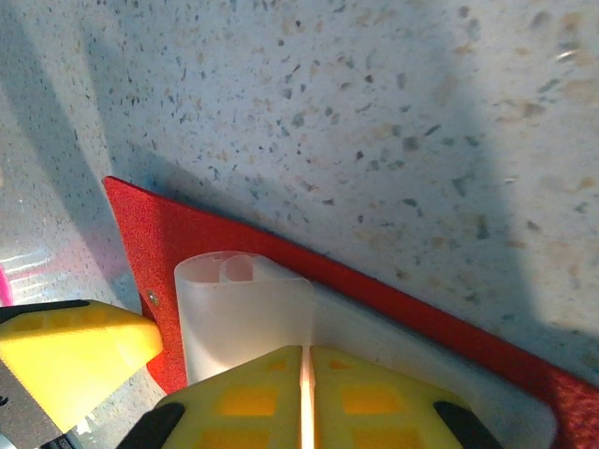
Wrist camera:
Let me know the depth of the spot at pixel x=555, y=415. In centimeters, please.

6.6 centimeters from the camera.

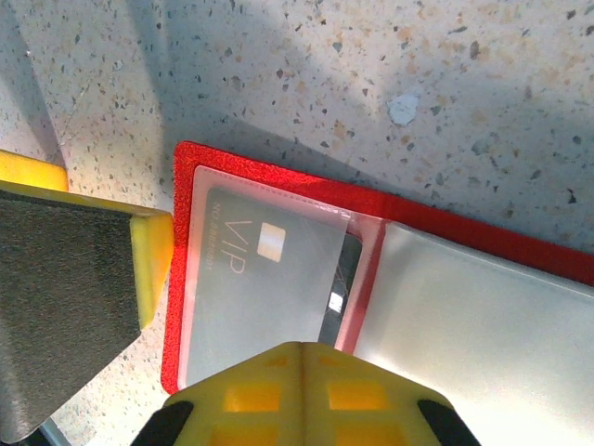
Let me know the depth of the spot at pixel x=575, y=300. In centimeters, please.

7.8 centimeters from the camera.

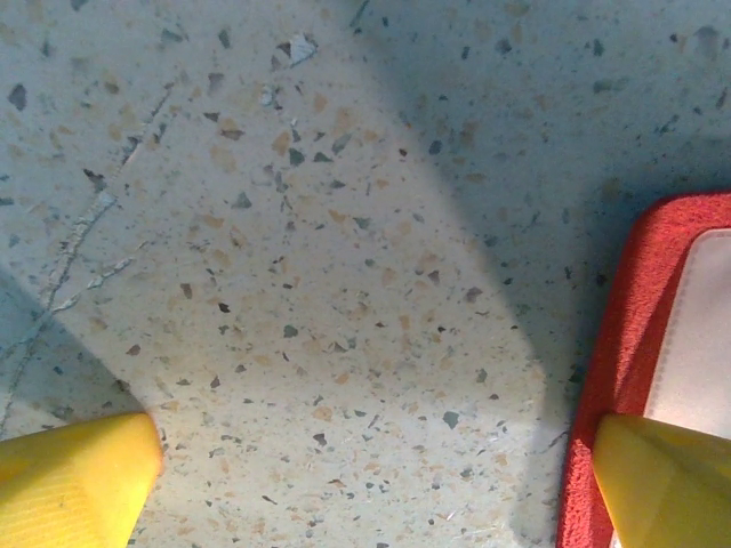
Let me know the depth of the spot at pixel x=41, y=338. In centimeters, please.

8.3 centimeters from the camera.

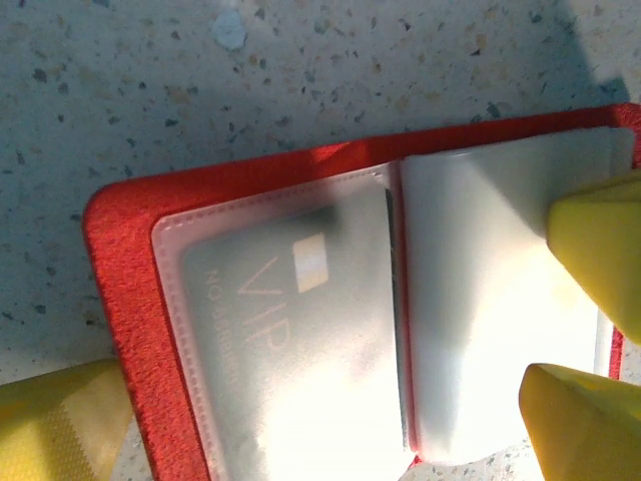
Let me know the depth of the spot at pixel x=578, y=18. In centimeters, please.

10.8 centimeters from the camera.

